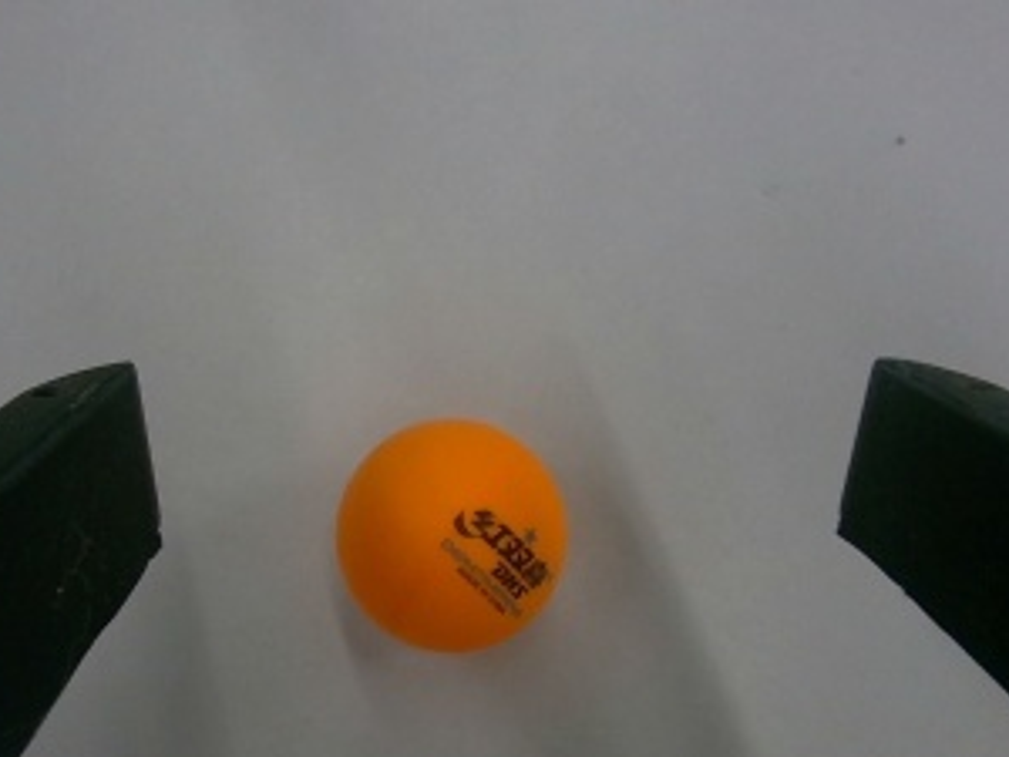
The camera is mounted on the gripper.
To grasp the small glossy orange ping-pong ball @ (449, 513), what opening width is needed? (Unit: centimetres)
3.7 cm
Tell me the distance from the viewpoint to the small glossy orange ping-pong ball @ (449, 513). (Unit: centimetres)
11.1 cm
